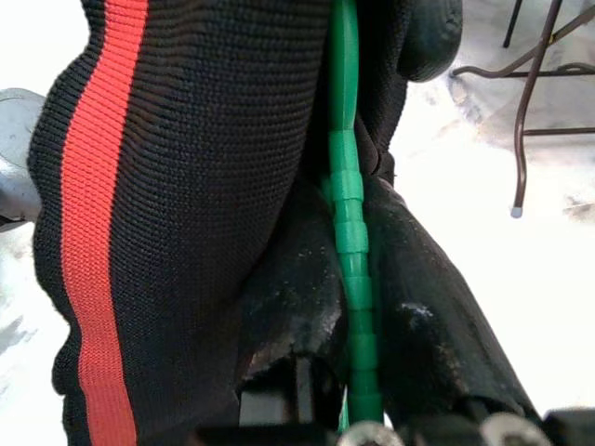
Estimate the real-world distance between the point at (443, 410) and the point at (344, 28).
Answer:
The distance separating the point at (443, 410) and the point at (344, 28) is roughly 2.7 in.
Tell me how far into the scene the point at (443, 433) sits, measured from the camera.
Answer:
The point at (443, 433) has a depth from the camera of 2.3 in.
Measure the straight-line distance from the point at (112, 310) to the point at (126, 194).
Answer:
The actual distance between the point at (112, 310) and the point at (126, 194) is close to 1.1 in.
What's the range from the camera to the point at (443, 410)?
Answer:
The distance from the camera to the point at (443, 410) is 2.5 in.
What depth does the camera see the point at (27, 366) at?
Answer:
From where the picture was taken, the point at (27, 366) is about 30.7 in away.
Q: distance between the point at (551, 288) and the point at (27, 366)?
Answer:
In the real scene, the point at (551, 288) and the point at (27, 366) are separated by 46.1 in, point to point.
